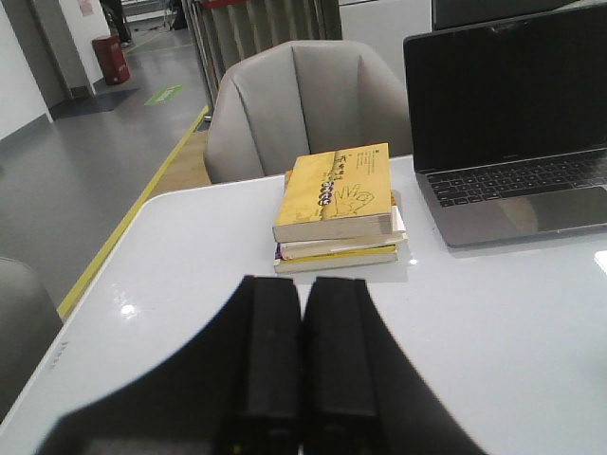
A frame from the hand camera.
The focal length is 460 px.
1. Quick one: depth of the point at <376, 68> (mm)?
about 1043 millimeters
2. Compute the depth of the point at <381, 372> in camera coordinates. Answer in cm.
about 7.9 centimeters
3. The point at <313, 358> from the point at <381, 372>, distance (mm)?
about 12 millimeters
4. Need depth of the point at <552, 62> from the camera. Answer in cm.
about 68.2 centimeters
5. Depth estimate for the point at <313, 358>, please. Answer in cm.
about 8.2 centimeters
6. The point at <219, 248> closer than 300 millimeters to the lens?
nope
